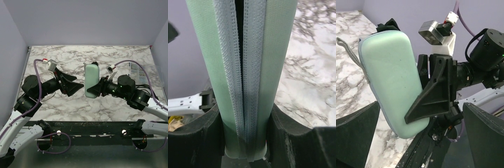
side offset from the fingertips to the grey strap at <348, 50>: 107 mm to the left
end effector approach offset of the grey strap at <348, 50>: 88 mm
